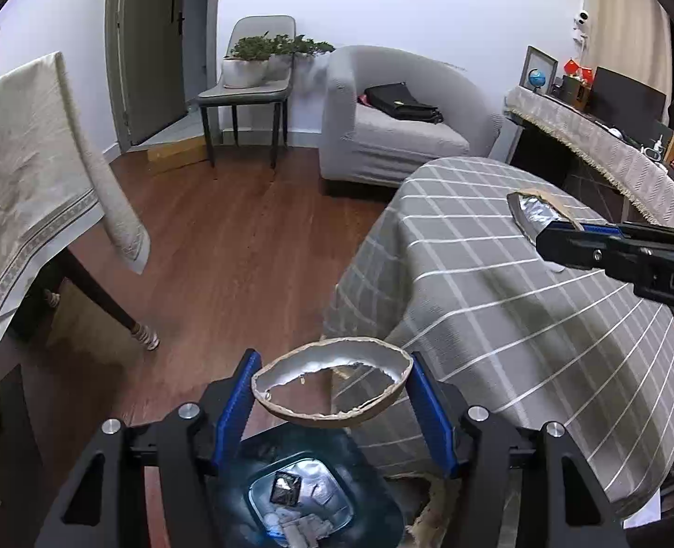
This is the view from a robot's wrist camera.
1. Is the spot at pixel x=424, y=239 nearer the camera than the open trash bin seen at x=302, y=501, or is it the reverse?
the spot at pixel x=424, y=239
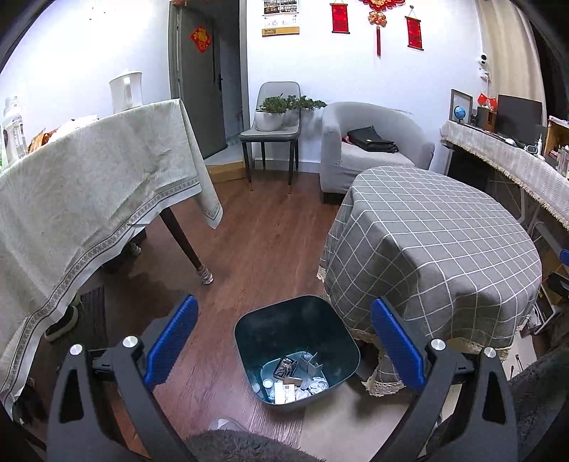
2. Is the spot at pixel x=299, y=85 nearer the camera than the trash bin seen at x=295, y=382, or is it the reverse?
the trash bin seen at x=295, y=382
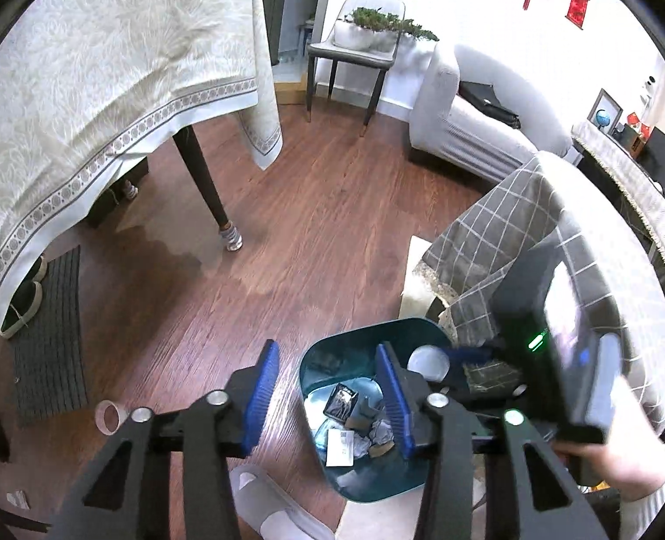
3. Is the dark teal plastic trash bin seen at x=417, y=328 nearer the camera than the spot at pixel x=468, y=397, or is it the reverse?
the spot at pixel x=468, y=397
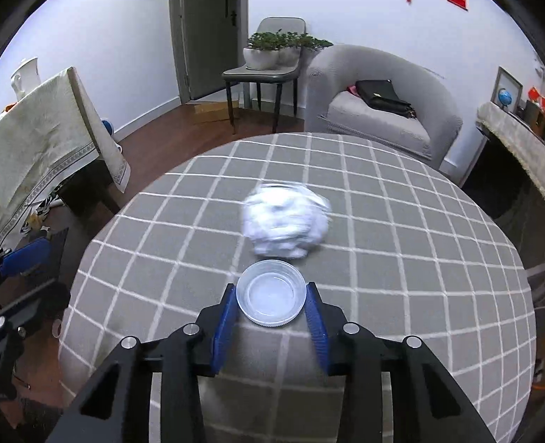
4. Is the crumpled white paper wad seen at x=287, y=225 nearer the camera than the round table seen at x=411, y=241, or is it the reverse?
the crumpled white paper wad
